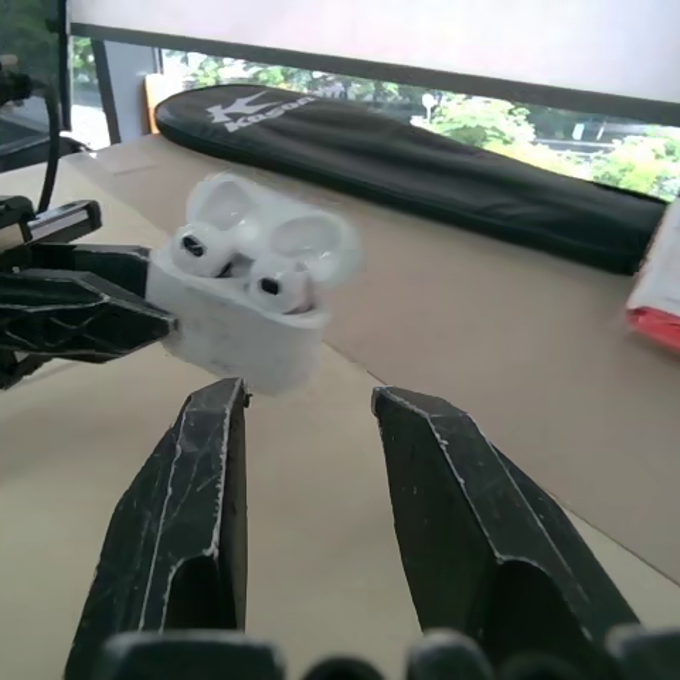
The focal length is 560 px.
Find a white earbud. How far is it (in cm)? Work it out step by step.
Position in the image: (201, 248)
Endpoints: (175, 236), (228, 263)
Size in pixels = sqrt((228 - 175)^2 + (263 - 236)^2) = 59 px
Actual size ≈ 1.9 cm
Distance from the camera = focal length * actual size / size in pixels = 560 * 1.9 / 59 = 18.0 cm
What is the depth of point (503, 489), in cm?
6.6
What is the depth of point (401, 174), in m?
0.503
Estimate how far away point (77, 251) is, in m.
0.208
